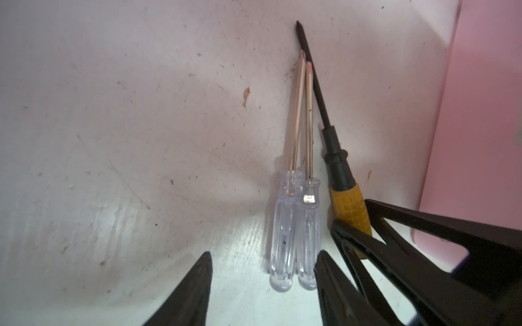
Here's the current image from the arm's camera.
Robot, how far forward along the approach axis is the screwdriver at (283, 235) from your fingertips? A rough figure will do. 22 mm.
Is the screwdriver at (283, 235) on the gripper's line, within 31 mm? True or false? True.
